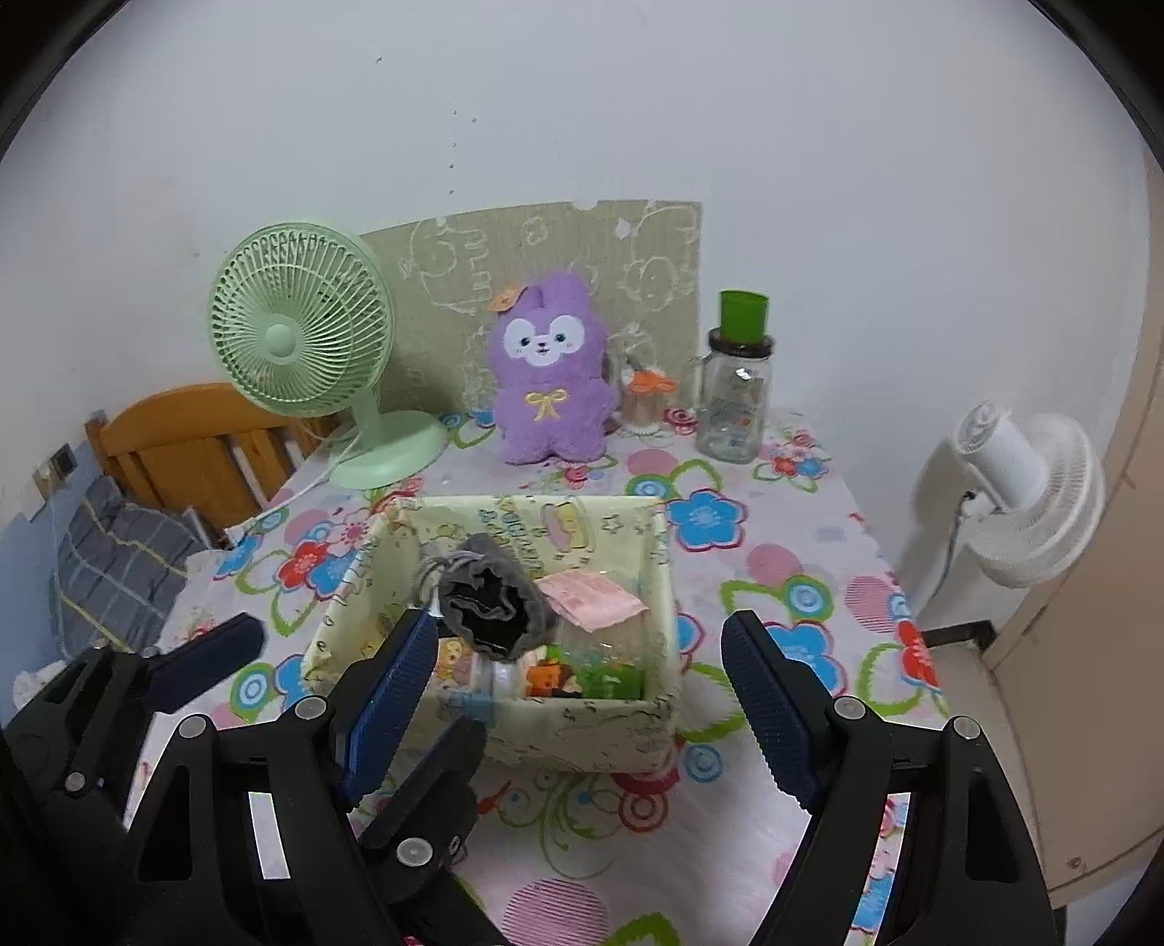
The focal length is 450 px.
- If paint floods the photo upward from the bottom, does the purple plush rabbit stay clear of it longer than the grey drawstring pouch?
= yes
- A laser rangefinder at the camera fires one pulse that strikes both the purple plush rabbit and the pink packet at pixel <589, 596>. Does the reflection off the purple plush rabbit come back later?
= yes
- Reading the image line by line, starting at the top like a page of text, which of the pink packet at pixel <589, 596> or the purple plush rabbit comes later?
= the pink packet
